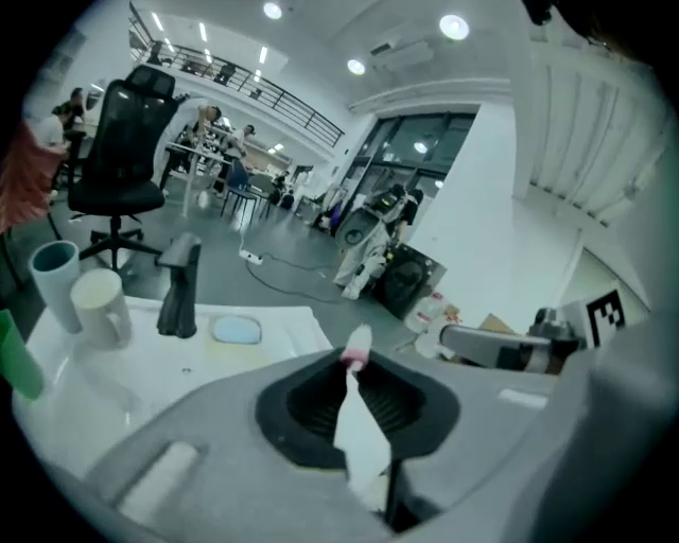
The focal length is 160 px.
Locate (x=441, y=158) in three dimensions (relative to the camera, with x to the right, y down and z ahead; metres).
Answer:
(2.106, -2.465, 2.872)

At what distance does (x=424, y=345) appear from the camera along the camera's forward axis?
62.84 inches

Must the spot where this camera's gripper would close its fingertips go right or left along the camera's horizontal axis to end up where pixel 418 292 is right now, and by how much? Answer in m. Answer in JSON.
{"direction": "right", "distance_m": 0.832}

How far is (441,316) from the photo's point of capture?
1.613 m

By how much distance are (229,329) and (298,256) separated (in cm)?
193.2

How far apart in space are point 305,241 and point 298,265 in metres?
1.136

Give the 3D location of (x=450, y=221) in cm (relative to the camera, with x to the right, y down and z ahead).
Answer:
(167.3, -77.0, 230.6)

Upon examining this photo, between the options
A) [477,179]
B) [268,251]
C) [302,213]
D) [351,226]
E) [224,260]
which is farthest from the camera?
[302,213]

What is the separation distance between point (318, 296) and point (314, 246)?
1567 millimetres

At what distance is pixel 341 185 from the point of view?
4.922 metres

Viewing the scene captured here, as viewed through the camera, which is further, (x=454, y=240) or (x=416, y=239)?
(x=416, y=239)

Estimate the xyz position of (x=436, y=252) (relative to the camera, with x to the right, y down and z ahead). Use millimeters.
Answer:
(1443, -247, 2410)

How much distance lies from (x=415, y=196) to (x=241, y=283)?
1870mm

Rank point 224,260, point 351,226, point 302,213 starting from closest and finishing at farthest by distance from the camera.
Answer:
point 224,260, point 351,226, point 302,213

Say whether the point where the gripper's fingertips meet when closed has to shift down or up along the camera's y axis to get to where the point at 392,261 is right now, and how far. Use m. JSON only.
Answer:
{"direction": "up", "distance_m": 0.143}

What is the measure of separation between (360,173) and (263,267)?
4.429 m

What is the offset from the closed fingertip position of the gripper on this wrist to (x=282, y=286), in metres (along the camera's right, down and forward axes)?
(-0.575, 0.111, 1.219)

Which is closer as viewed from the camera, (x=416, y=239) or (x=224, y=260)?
(x=224, y=260)

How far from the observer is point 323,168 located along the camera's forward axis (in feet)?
17.794

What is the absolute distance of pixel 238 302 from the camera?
90.1 centimetres

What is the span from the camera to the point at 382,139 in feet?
13.288

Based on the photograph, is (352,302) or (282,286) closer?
(282,286)

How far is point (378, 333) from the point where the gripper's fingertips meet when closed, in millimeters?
1501

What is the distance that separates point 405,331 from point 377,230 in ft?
3.973

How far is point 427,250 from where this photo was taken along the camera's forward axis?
8.283 ft

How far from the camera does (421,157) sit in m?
3.170

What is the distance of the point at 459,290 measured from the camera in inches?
82.08
